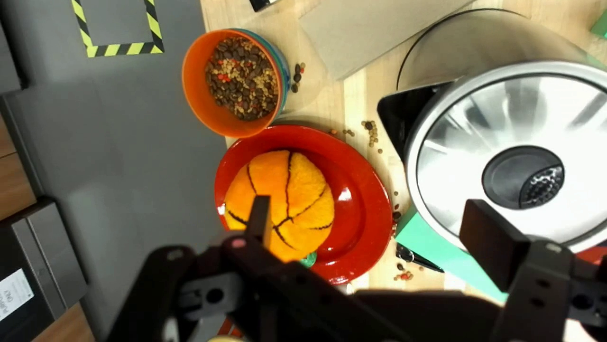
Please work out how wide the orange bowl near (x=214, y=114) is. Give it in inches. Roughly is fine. 5 in
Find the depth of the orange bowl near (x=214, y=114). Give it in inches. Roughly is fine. 17 in
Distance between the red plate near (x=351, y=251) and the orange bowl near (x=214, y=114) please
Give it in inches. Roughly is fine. 10 in
